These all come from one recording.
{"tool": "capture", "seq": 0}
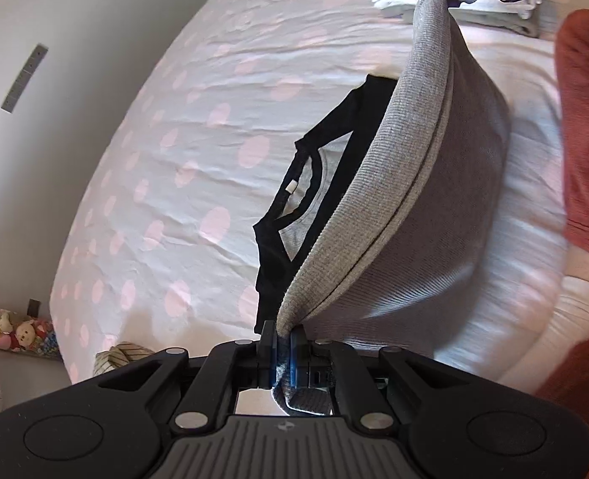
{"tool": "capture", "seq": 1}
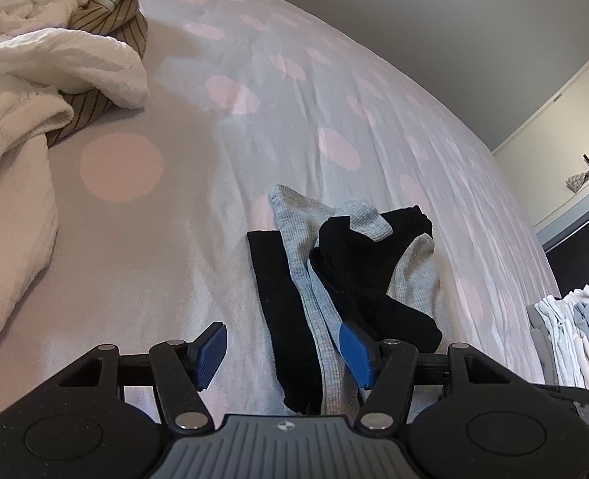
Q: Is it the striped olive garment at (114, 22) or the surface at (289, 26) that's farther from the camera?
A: the surface at (289, 26)
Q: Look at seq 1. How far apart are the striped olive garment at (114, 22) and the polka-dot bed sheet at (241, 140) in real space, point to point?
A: 21.4 centimetres
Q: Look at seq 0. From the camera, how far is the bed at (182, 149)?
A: 65.2 centimetres
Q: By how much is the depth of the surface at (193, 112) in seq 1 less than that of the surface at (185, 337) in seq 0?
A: 18.3 centimetres
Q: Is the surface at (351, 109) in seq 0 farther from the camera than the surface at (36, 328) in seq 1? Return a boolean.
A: true
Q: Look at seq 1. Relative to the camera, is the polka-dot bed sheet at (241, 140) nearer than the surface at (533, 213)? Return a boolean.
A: true
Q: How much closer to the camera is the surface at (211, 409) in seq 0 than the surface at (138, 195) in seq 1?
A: 14.3 centimetres
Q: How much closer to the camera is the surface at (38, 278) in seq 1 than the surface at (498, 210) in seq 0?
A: 14.6 centimetres
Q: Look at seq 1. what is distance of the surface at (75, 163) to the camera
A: 18.7 centimetres
